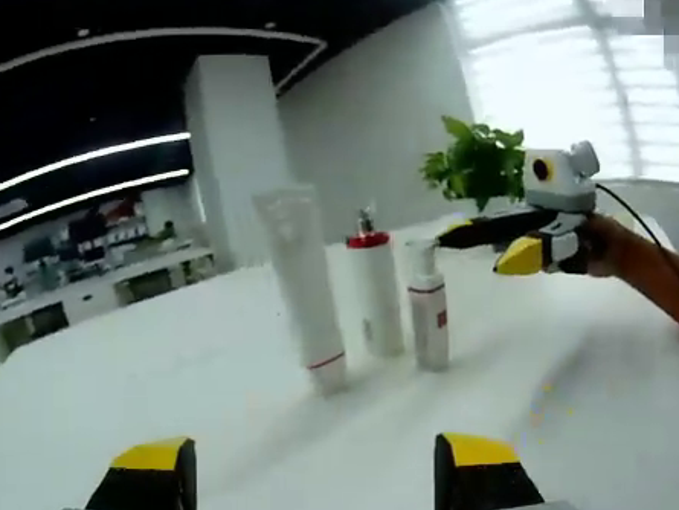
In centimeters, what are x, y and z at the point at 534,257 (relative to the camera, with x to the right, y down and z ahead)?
(15.9, -0.2, 23.0)

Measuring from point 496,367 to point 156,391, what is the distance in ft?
1.230

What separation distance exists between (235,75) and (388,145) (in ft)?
5.253

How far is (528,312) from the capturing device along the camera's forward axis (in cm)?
37.8

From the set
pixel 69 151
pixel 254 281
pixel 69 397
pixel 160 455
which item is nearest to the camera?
pixel 160 455

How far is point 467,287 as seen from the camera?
0.512 meters

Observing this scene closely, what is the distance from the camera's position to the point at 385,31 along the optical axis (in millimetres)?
2592

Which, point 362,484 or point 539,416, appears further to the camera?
point 539,416

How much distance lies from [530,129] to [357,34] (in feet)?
6.510

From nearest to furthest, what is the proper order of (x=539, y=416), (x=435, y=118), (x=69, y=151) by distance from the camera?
(x=539, y=416) < (x=435, y=118) < (x=69, y=151)

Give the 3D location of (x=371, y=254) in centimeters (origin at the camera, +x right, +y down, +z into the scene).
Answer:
(3.2, -0.1, 32.1)

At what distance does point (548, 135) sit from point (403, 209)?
1527 millimetres

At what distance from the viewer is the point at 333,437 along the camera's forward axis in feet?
0.719

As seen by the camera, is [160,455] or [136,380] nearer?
[160,455]

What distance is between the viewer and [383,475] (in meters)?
0.173

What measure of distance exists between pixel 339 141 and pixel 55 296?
308.1cm

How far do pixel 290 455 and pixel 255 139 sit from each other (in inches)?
116.40

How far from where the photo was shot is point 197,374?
34.9 cm

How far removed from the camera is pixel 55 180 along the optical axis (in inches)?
134.18

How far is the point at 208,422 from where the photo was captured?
0.827ft

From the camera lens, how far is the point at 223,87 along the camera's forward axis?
2.595 meters

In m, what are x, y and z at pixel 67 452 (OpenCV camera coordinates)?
(-0.266, 0.188, 0.188)

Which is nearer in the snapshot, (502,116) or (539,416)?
(539,416)
